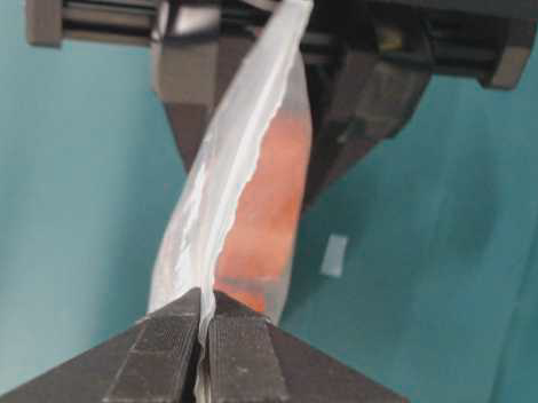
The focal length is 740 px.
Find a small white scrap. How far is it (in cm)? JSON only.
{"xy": [331, 268], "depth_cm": 33.8}
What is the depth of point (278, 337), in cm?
11.8
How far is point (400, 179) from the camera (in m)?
0.332
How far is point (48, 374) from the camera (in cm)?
10.2
